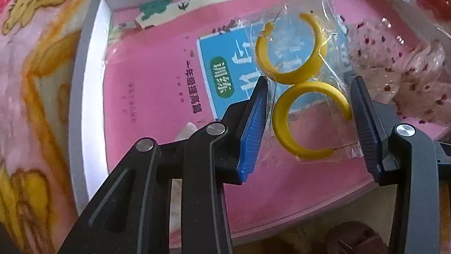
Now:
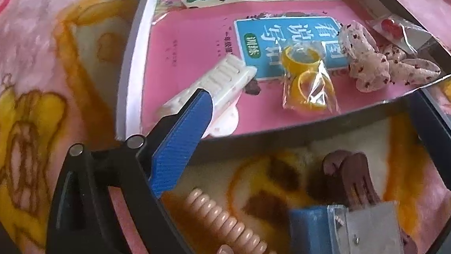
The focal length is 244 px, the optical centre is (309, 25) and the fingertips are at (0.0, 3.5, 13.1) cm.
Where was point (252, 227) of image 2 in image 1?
out of view
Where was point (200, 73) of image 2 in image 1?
[160, 132]
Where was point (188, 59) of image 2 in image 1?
[147, 110]
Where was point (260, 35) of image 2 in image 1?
[231, 57]
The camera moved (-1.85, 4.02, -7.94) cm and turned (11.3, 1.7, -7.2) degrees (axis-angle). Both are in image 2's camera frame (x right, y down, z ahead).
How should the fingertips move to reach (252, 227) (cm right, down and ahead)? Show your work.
In image 1: out of view, so can't triangulate
Depth ≈ 10.8 cm
Right of the camera ≈ -3.5 cm
Down from the camera ≈ 12.5 cm
Offset = (right, down, depth) − fingertips = (-3.5, 12.5, 10.8) − (0.0, 3.5, 13.1) = (-3.5, 9.0, -2.3) cm
Would the fingertips close on that exact spot? no
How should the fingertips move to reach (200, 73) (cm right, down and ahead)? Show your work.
In image 1: (160, 132)
Lens distortion: too large to triangulate
Depth ≈ 19.4 cm
Right of the camera ≈ -9.5 cm
Down from the camera ≈ 4.2 cm
Offset = (right, down, depth) − fingertips = (-9.5, 4.2, 19.4) − (0.0, 3.5, 13.1) = (-9.5, 0.7, 6.3) cm
Would the fingertips close on that exact spot? no
